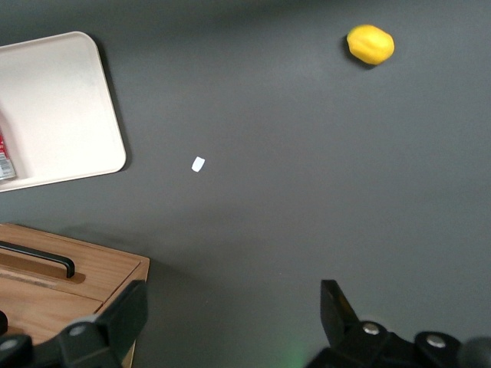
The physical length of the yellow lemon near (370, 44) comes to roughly 8 centimetres.
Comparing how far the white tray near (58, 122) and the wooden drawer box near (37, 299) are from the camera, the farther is the white tray.
